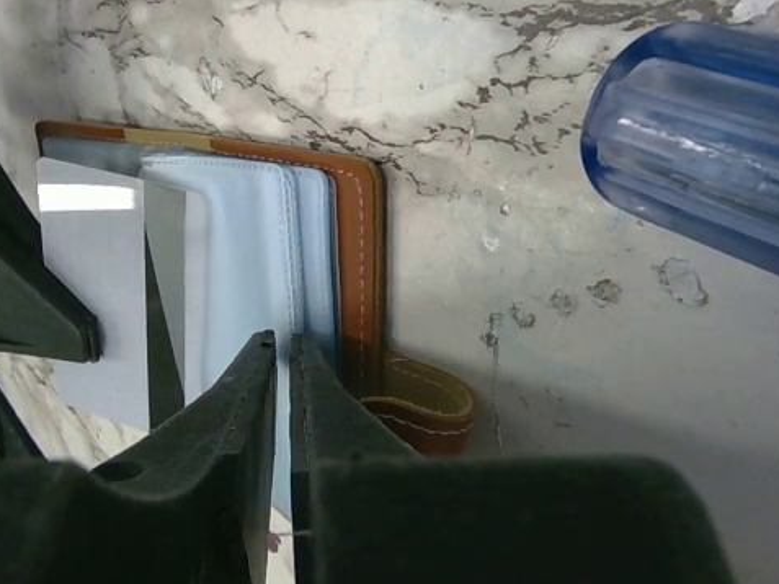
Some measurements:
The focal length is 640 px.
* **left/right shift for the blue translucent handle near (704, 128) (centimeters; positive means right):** +4.9
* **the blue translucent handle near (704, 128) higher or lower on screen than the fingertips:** higher
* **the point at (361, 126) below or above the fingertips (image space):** above
